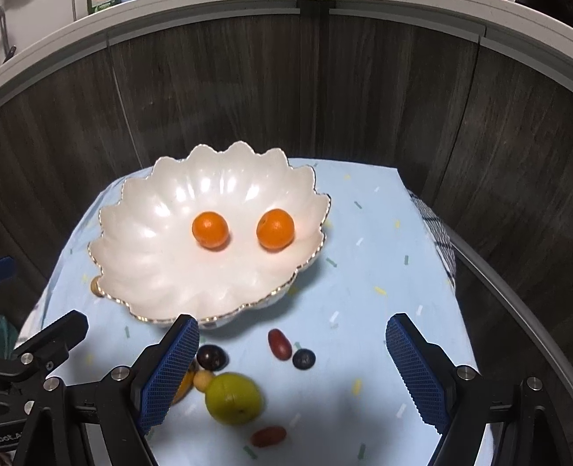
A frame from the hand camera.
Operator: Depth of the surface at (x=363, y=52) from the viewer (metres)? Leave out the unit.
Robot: 0.420
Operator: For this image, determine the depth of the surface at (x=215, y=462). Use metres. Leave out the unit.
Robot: 0.165
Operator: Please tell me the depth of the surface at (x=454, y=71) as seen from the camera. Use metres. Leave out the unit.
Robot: 0.283
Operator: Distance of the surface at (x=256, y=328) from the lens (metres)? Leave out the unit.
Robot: 0.262
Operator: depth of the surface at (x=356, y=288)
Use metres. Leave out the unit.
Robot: 0.289
